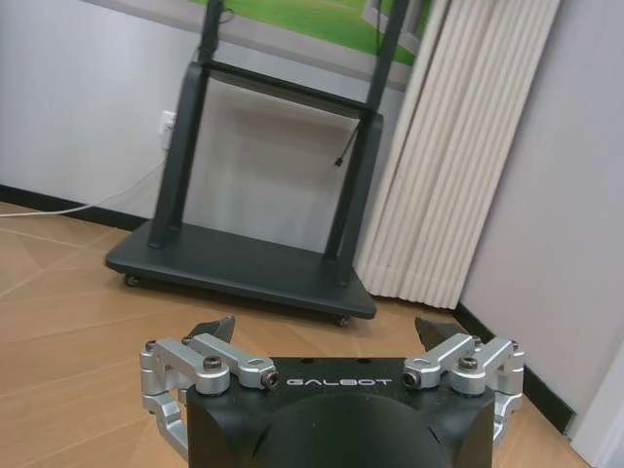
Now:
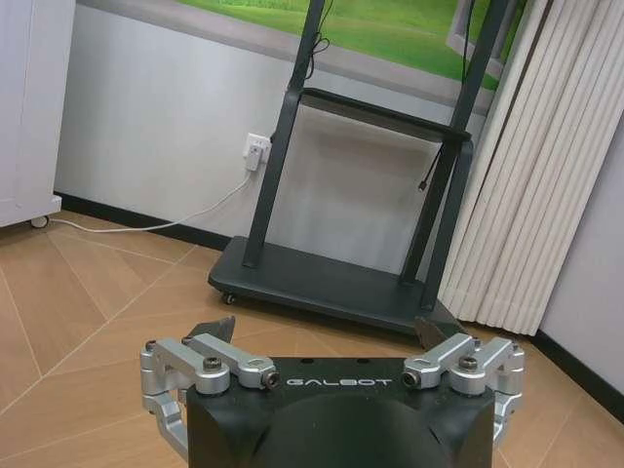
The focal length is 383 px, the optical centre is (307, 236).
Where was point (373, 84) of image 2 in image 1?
[290, 58]
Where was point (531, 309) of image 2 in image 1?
[451, 284]
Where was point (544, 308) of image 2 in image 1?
[462, 282]
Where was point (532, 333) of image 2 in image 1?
[453, 307]
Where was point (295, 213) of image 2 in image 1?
[217, 193]
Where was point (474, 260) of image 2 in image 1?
[393, 236]
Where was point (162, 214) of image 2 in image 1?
[75, 196]
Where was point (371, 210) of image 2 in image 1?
[294, 188]
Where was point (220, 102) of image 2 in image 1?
[131, 78]
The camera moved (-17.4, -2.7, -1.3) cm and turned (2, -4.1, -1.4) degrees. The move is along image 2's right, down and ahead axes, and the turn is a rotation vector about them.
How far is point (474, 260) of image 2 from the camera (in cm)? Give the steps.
In image 1: (393, 236)
Lens distortion: small
Corrected for the turn = (393, 236) rotated by (-2, 4.1, 1.4) degrees = (422, 252)
Disparity in x = 422 - 474 = -52 px
Pixels from centre = 422 - 307 = 115 px
Depth = (focal length × move right - pixels from centre × move ahead) / disparity = (383 × (-17.4) - 115 × (-1.3)) / (-52) = (-6664.2 - (-149.5)) / (-52) = -6514.7 / (-52) = 125.3 cm
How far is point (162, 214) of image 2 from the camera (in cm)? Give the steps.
In image 1: (75, 196)
Lens distortion: small
Corrected for the turn = (75, 196) rotated by (-2, 4.1, 1.4) degrees = (112, 206)
Disparity in x = 112 - 162 = -50 px
Pixels from centre = 112 - 307 = -195 px
Depth = (focal length × move right - pixels from centre × move ahead) / disparity = (383 × (-17.4) - (-195) × (-1.3)) / (-50) = (-6664.2 - 253.5) / (-50) = -6917.7 / (-50) = 138.4 cm
